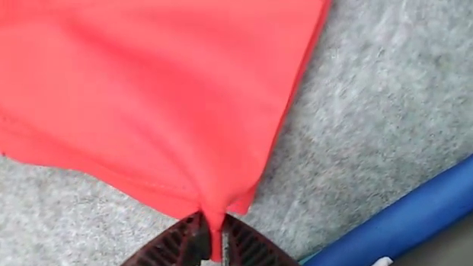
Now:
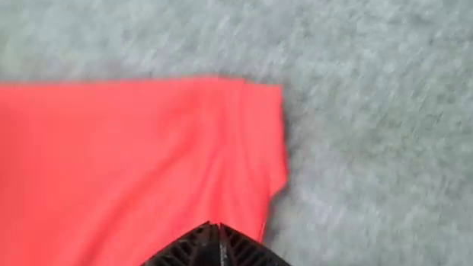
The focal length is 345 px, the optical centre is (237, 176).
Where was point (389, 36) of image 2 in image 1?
out of view
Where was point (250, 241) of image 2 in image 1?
on the gripper
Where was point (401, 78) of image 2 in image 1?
out of view
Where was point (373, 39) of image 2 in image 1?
out of view
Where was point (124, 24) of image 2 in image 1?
out of view
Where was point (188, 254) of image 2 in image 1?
on the gripper
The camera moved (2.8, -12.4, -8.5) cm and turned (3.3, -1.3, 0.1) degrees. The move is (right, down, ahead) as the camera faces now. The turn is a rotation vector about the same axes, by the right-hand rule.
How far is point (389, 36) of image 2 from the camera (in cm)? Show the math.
Match in image 1: out of view, so can't triangulate
Depth ≈ 18.1 cm
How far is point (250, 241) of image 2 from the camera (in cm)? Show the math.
Match in image 1: it moves with the camera, so can't triangulate
Depth ≈ 11.6 cm
